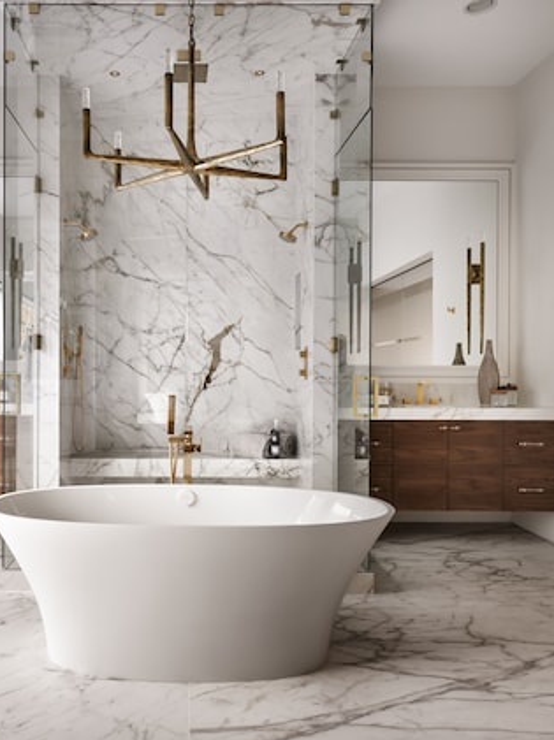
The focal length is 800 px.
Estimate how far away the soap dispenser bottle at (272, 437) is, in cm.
445.7
